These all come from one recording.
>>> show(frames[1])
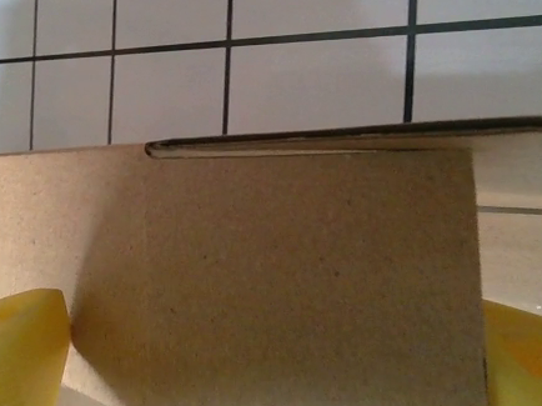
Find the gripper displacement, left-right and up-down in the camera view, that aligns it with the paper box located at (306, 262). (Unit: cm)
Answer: right: 0.9 centimeters and up: 2.9 centimeters
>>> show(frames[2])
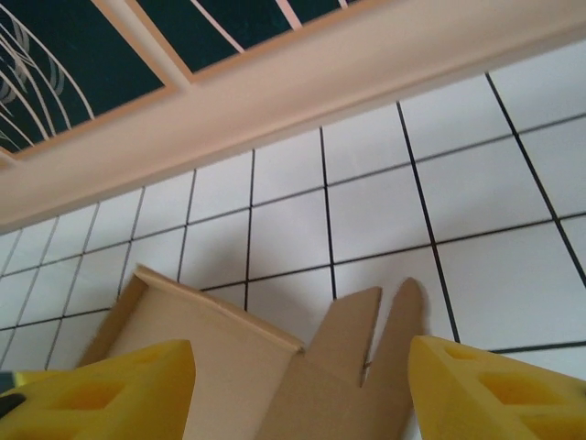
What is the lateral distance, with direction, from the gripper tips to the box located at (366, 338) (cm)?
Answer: right: 6.1 centimeters
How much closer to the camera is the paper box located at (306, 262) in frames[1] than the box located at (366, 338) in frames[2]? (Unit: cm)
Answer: 24.9 centimeters
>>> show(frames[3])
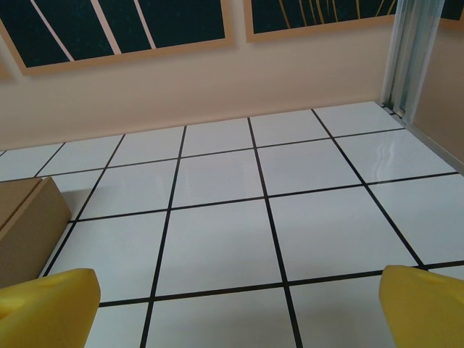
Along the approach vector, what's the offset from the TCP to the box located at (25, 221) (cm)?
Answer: 12.5 centimeters
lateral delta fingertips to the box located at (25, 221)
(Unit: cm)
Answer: left: 17.4 centimeters
